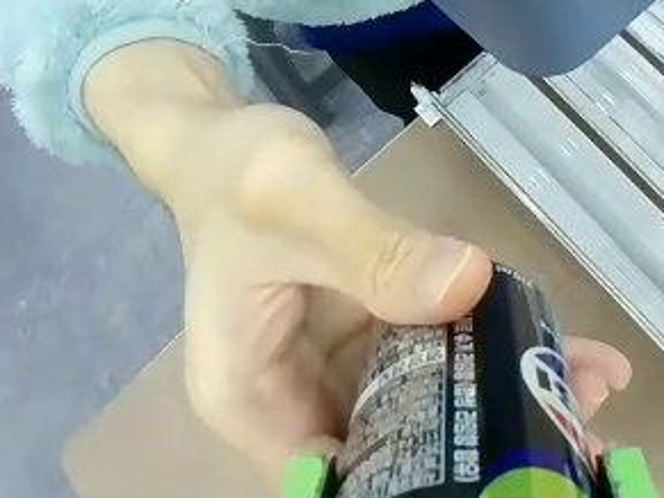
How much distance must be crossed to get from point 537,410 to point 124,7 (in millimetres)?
234

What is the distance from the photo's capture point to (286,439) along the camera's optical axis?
0.737 ft

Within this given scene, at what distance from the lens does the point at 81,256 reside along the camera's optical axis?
187.6cm

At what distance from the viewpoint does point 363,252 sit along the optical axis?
192mm

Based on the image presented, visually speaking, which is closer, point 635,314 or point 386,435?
point 386,435

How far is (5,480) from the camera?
180.2 centimetres

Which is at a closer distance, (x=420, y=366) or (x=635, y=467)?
(x=635, y=467)

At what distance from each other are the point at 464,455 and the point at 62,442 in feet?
5.926

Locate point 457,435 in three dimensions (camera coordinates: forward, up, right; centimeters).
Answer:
(12.9, -3.0, 2.0)

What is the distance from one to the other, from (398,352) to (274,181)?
0.065m

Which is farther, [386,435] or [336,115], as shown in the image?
[336,115]

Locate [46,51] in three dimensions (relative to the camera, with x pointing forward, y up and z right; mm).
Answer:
(299, 74, -112)

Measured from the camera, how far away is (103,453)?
68.6 cm

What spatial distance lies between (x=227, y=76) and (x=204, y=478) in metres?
0.421

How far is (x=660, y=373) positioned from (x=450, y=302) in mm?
413

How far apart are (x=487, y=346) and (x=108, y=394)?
5.601ft

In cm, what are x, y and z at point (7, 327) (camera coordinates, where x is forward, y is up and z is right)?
(190.9, -19.0, -80.0)

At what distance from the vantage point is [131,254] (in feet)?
5.981

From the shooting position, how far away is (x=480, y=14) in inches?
12.53

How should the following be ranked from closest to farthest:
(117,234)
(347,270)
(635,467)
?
1. (635,467)
2. (347,270)
3. (117,234)

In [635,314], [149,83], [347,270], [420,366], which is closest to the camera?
[420,366]

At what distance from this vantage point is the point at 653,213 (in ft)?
1.811

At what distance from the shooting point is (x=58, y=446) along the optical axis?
1770mm
